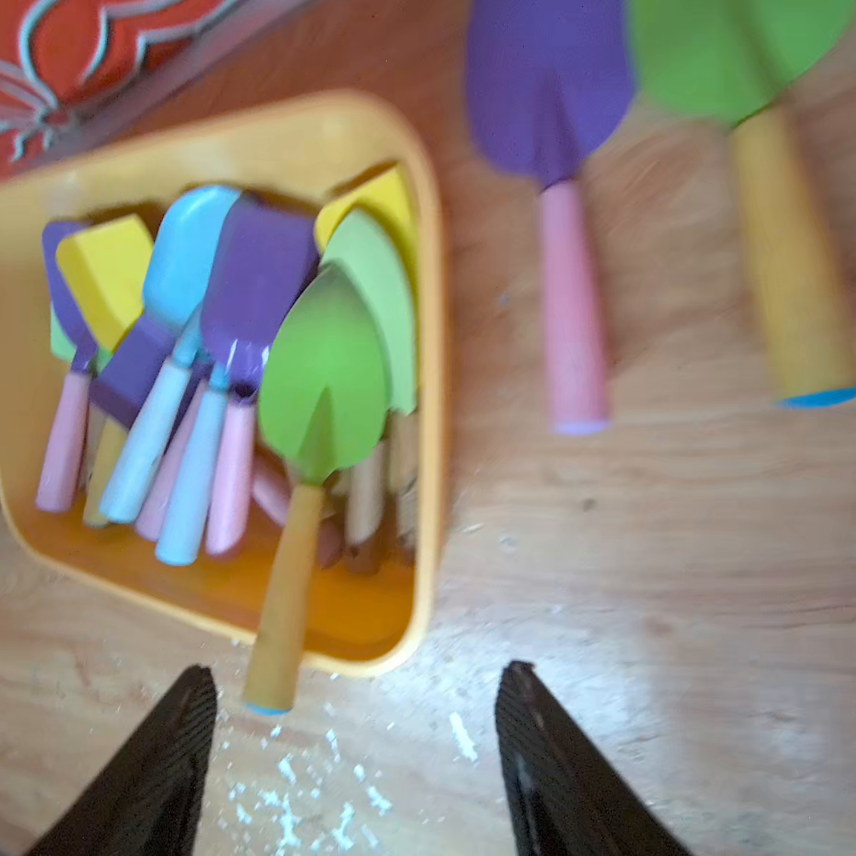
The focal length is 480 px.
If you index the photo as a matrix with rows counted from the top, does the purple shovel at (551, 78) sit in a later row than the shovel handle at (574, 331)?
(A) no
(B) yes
(A)

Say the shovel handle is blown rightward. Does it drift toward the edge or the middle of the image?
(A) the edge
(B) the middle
(A)

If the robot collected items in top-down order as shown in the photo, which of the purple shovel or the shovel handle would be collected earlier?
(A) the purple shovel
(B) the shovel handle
(A)

